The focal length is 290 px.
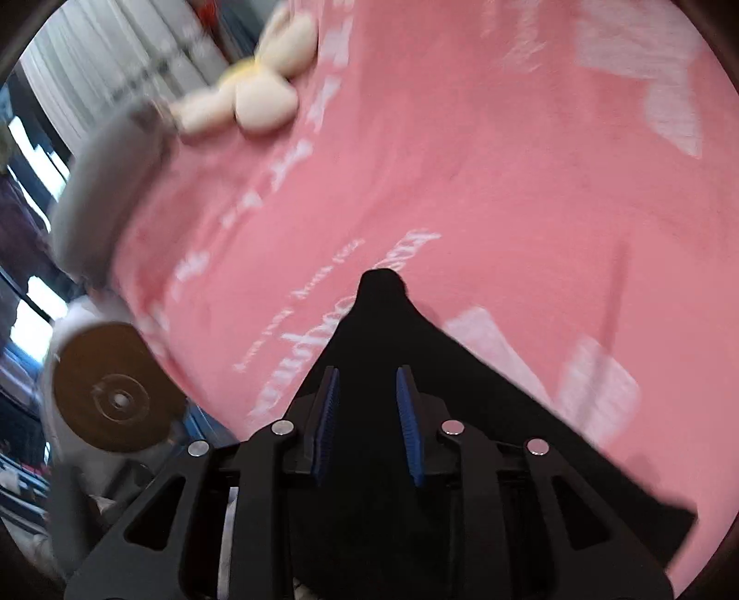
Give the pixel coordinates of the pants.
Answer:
(384,323)

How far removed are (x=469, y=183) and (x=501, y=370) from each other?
0.714ft

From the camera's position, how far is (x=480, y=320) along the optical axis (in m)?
0.20

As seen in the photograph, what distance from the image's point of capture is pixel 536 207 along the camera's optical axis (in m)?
0.25

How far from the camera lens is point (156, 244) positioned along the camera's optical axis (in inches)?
18.37

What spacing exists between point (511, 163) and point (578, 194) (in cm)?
8.7

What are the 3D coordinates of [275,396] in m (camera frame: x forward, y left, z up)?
(0.241, 0.080, -0.087)

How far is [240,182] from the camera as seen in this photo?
531 millimetres

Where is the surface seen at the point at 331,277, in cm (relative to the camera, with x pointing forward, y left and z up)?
(28.6, 3.2, 2.2)

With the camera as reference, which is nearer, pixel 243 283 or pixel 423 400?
pixel 423 400

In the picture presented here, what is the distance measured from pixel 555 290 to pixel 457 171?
0.610 ft

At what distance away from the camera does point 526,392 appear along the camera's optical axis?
0.16 metres

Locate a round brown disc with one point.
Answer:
(116, 397)

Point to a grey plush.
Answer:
(106, 185)

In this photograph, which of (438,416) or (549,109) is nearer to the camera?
(438,416)

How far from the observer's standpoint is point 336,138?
0.43 m

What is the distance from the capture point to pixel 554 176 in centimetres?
24.6

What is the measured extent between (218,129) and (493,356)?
2.241ft

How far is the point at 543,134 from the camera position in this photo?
0.24m
